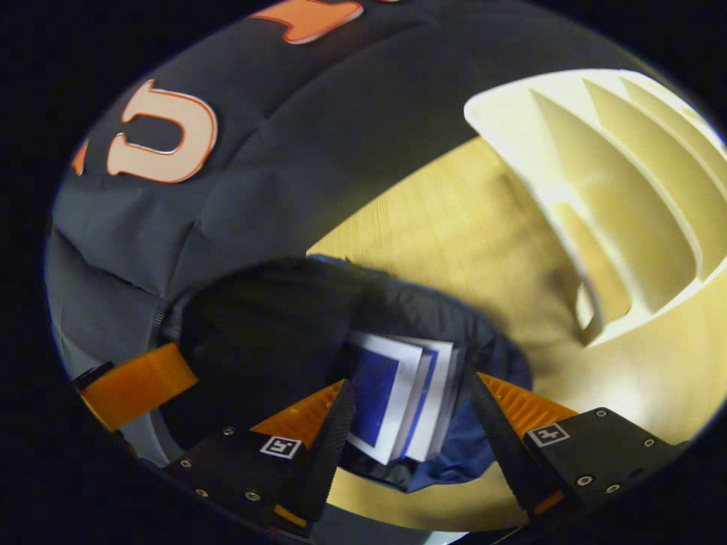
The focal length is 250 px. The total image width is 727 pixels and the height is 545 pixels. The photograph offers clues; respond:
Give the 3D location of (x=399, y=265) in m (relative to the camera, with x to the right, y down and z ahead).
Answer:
(0.061, -0.014, 0.412)

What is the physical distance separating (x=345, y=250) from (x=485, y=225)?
32.1 cm

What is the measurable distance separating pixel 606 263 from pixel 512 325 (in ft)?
0.474

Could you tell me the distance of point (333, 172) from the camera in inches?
17.92

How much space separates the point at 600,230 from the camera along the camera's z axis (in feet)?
0.591

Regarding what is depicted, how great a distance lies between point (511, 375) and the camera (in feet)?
0.583

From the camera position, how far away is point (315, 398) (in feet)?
0.371

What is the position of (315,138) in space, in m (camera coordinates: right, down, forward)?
(-0.095, -0.270, 0.370)

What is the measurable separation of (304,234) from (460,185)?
16.58 inches

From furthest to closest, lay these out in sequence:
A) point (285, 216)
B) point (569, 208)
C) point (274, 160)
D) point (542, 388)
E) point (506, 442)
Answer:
point (285, 216) → point (274, 160) → point (569, 208) → point (542, 388) → point (506, 442)

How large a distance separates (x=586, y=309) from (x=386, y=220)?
402 mm

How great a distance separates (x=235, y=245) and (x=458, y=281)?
0.602 metres

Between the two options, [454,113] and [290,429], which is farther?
[454,113]

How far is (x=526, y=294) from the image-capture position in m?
0.235

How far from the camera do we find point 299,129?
0.344 metres

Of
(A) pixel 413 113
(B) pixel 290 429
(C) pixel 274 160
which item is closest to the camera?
(B) pixel 290 429

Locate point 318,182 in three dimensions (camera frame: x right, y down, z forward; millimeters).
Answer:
(-101, -217, 480)

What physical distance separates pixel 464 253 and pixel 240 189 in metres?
0.481

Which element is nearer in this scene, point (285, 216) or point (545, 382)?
point (545, 382)

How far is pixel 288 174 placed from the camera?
1.476 ft

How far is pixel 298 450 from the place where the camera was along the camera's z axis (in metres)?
0.061

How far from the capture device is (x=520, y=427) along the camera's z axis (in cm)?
6.1

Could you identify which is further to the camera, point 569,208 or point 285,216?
point 285,216
